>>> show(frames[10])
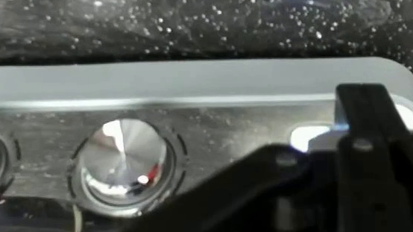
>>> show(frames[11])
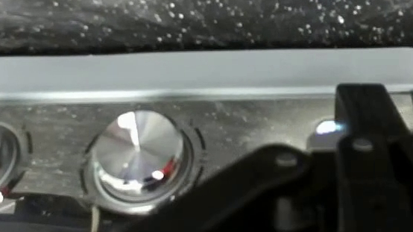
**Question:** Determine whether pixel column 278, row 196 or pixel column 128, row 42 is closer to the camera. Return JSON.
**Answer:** {"estimate": "pixel column 278, row 196"}

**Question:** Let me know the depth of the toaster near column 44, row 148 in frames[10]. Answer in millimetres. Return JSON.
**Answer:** {"estimate_mm": 204}

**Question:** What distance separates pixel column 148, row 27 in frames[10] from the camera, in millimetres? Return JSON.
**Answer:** {"estimate_mm": 208}

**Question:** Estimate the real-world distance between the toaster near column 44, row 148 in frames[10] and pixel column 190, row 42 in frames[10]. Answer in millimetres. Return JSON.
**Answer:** {"estimate_mm": 66}

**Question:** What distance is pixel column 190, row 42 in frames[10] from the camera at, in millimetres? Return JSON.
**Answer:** {"estimate_mm": 213}

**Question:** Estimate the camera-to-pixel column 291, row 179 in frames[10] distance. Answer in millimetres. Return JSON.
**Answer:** {"estimate_mm": 115}

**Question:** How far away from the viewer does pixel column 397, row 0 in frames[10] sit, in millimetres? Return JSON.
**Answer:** {"estimate_mm": 191}

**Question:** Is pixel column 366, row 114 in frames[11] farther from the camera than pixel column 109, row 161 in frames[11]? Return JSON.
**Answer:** {"estimate": false}

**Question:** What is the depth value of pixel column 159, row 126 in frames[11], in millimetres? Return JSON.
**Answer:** {"estimate_mm": 182}

